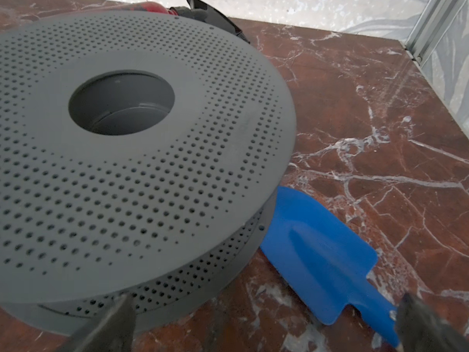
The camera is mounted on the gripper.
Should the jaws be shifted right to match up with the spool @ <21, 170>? No.
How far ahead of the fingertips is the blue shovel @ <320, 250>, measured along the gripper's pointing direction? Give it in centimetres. 7 cm.
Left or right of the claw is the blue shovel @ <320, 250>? Easy: right.
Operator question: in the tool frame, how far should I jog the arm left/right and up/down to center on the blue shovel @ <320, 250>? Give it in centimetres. Go 4 cm right and 5 cm down.
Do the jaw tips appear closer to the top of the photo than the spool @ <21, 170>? No.
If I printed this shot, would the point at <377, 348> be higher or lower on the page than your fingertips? The point at <377, 348> is lower in the shot.
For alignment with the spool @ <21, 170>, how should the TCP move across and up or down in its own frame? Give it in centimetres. It's 10 cm left and 3 cm up in the gripper's frame.
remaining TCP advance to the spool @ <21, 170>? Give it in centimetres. The spool @ <21, 170>: 4 cm.
